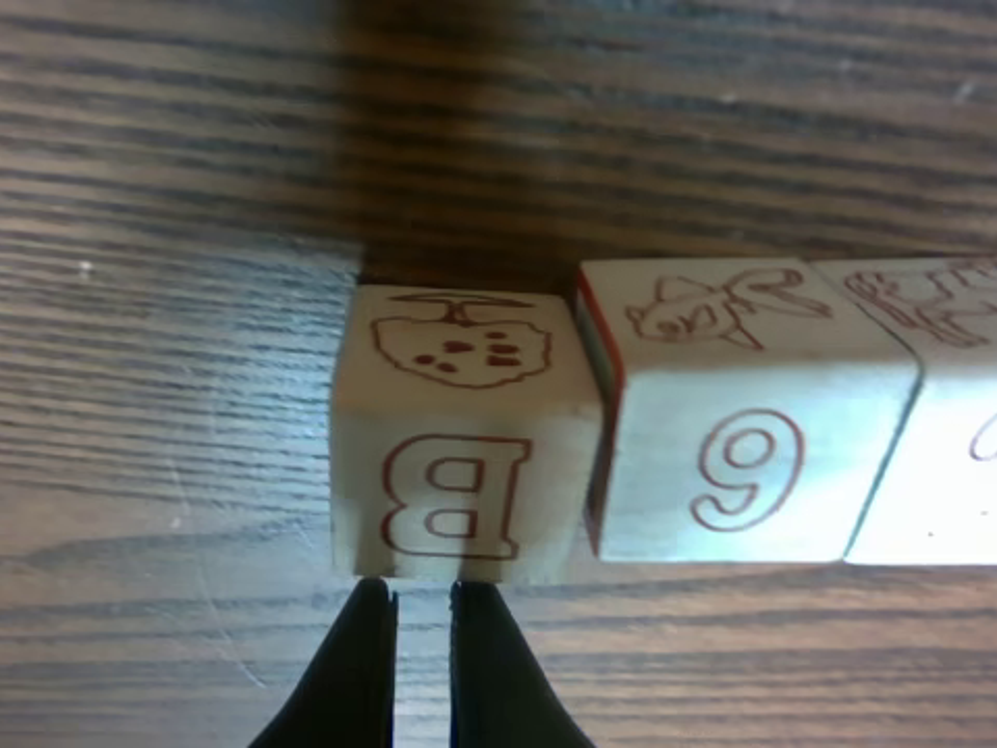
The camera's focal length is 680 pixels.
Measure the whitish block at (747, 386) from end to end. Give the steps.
Physical span ~ 3.9 cm
Edge pixels: (747, 260), (747, 559)
Span in the image = 559 - 260 = 299 px
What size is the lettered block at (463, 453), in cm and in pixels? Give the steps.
Physical span ~ 3.7 cm
Edge pixels: (457, 576), (473, 294)
Span in the image = sqrt((473 - 457)**2 + (576 - 294)**2) = 282 px
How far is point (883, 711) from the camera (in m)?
0.148
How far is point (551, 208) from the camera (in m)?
0.091
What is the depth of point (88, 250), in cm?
9.7
